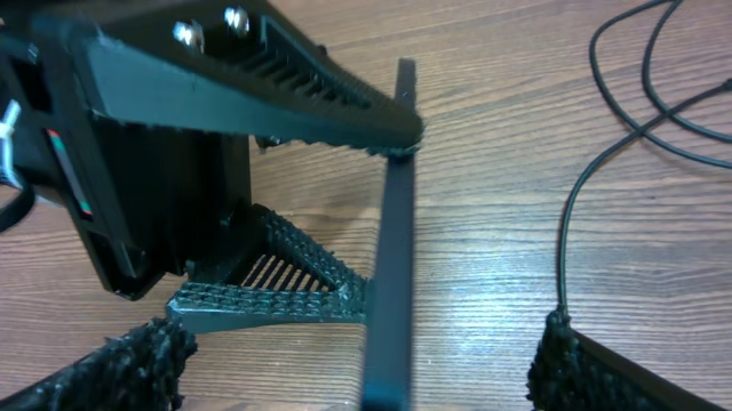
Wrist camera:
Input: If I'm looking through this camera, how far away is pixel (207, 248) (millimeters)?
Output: 162 mm
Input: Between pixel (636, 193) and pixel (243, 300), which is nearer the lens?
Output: Pixel (243, 300)
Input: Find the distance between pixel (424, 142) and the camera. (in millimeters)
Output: 355 mm
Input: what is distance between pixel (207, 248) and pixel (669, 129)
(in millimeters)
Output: 363 mm
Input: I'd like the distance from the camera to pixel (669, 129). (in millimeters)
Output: 306 mm
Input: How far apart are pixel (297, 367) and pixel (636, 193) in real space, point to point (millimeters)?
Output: 302 mm
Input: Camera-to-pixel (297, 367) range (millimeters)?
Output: 294 mm
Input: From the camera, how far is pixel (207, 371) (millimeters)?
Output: 310 mm
